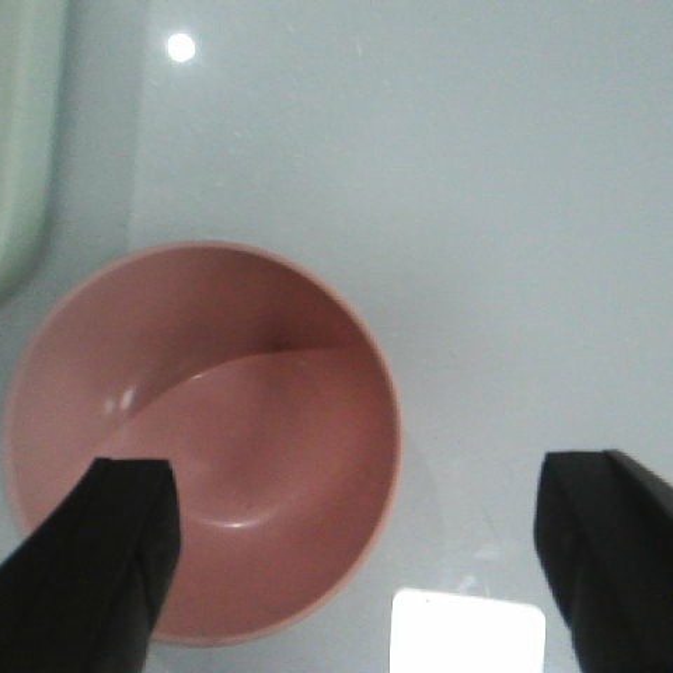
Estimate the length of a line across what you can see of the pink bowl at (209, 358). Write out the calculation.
Real size ≈ 13.4 cm
Edge pixels: (55, 307), (361, 560)
Apparent size = √((361 - 55)² + (560 - 307)²) = 397 px
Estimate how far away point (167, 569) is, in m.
0.105
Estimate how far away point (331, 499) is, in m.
0.271
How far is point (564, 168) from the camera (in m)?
0.307
